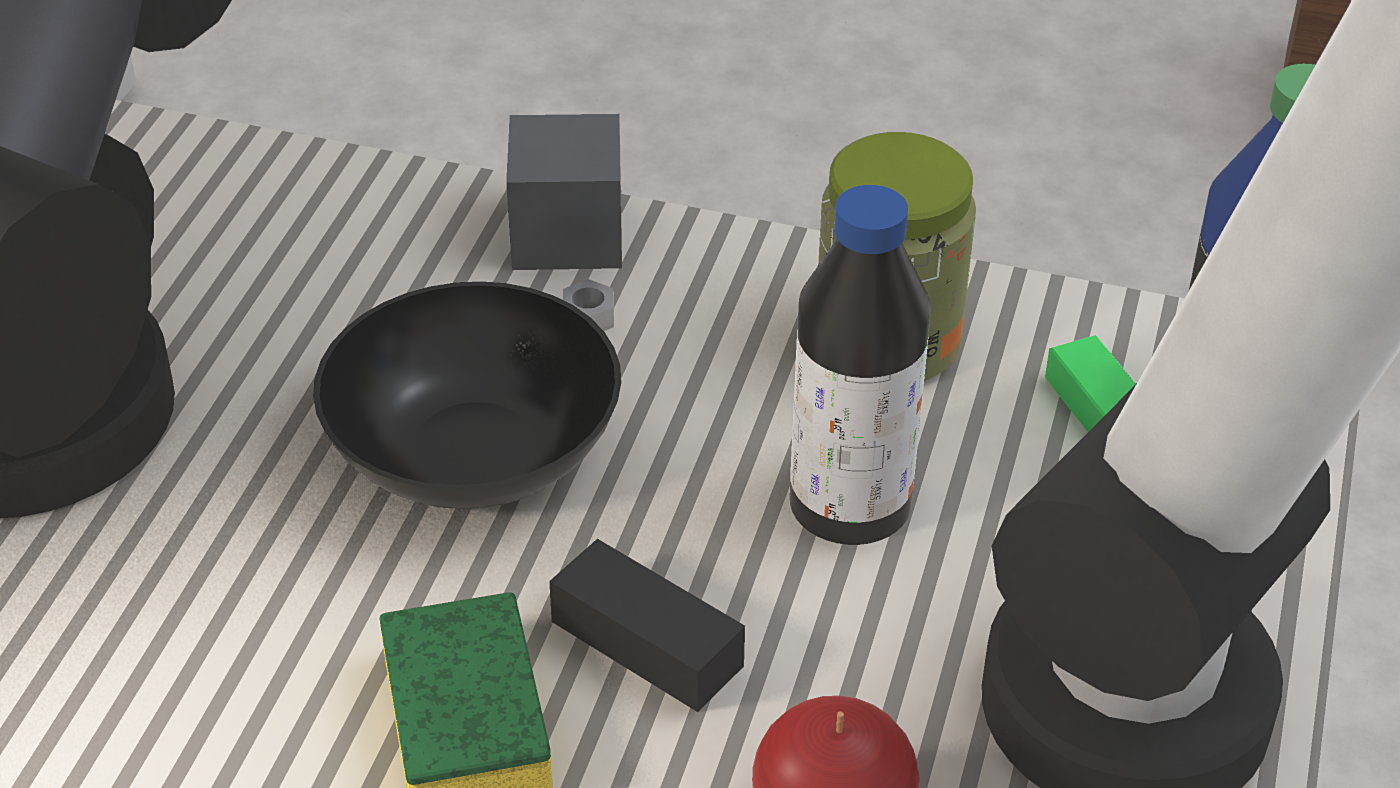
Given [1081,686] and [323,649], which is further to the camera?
[323,649]

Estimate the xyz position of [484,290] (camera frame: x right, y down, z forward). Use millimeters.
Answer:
(-105, -50, 1102)

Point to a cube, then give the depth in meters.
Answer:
(564,191), 1.145 meters

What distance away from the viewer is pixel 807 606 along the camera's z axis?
3.312ft

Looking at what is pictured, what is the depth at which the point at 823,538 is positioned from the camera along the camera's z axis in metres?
1.039

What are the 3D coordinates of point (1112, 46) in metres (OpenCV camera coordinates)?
(0.493, -0.416, 2.707)

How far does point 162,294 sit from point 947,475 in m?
0.414

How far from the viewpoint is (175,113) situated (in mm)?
1278

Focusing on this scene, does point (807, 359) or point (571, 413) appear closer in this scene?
point (807, 359)

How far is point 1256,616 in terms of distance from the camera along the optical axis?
39.63 inches

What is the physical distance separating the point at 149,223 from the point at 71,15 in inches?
5.31

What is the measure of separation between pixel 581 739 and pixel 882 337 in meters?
0.212

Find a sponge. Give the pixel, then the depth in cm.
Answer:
(465,696), 93.4 cm

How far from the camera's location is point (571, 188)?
1144 mm

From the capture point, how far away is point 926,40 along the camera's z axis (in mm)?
2714

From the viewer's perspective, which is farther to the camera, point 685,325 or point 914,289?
point 685,325

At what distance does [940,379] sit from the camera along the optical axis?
1.120 metres

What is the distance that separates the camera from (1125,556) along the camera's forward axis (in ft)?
2.747

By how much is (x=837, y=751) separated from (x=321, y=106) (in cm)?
186.2
